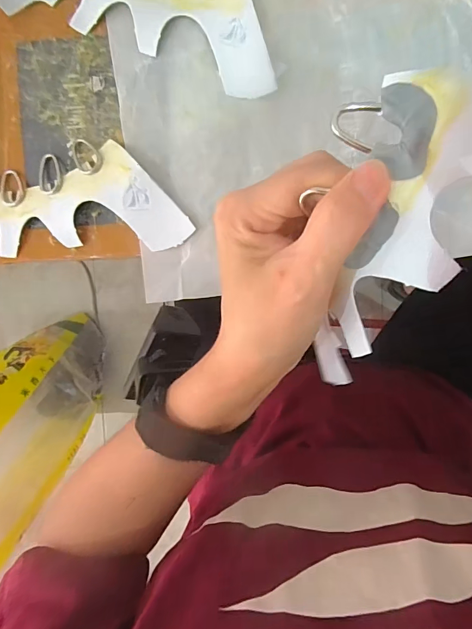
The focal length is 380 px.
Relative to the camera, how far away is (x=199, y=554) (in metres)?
0.209

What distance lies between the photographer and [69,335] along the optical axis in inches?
42.13

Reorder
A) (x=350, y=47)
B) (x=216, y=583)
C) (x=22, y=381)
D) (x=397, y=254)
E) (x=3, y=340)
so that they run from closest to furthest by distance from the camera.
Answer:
(x=397, y=254) < (x=216, y=583) < (x=350, y=47) < (x=22, y=381) < (x=3, y=340)

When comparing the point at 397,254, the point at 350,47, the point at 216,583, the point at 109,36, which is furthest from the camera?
the point at 109,36

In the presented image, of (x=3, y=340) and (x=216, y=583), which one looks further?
(x=3, y=340)

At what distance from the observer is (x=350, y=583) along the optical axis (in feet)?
0.602

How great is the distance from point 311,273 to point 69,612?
22.2cm

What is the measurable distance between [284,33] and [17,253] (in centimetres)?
26.8

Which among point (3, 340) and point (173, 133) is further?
point (3, 340)

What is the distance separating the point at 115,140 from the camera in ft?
0.968

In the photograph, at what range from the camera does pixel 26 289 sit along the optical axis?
1.190 meters

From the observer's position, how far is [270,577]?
0.194 meters

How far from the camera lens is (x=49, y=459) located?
999mm

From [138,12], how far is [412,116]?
9.68 inches

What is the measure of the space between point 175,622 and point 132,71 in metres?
0.346

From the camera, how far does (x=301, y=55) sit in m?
0.264

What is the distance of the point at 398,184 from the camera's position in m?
0.144

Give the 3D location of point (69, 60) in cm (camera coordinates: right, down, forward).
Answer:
(-12.7, -19.7, 30.1)

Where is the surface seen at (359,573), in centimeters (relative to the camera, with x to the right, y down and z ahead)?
(6.1, 12.7, 18.7)

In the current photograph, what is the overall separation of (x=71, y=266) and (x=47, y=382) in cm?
37.1

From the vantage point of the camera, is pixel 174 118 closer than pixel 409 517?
No

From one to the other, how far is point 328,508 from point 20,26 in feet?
1.367

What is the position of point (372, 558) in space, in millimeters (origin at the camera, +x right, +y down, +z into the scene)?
(70, 124, 192)
